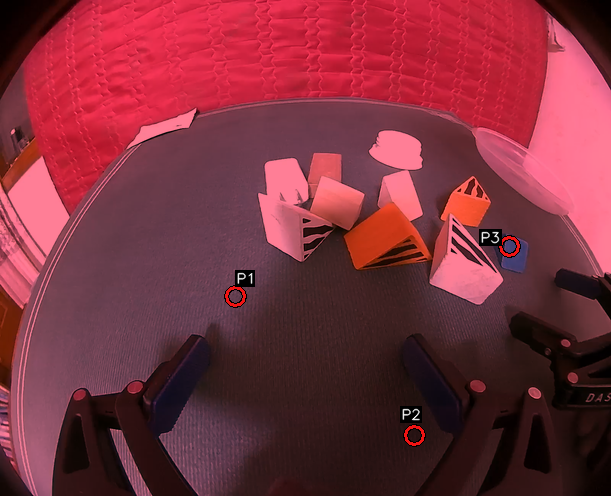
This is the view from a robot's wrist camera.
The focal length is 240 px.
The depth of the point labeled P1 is 13.1 cm.
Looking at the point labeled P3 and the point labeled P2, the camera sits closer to the point labeled P2.
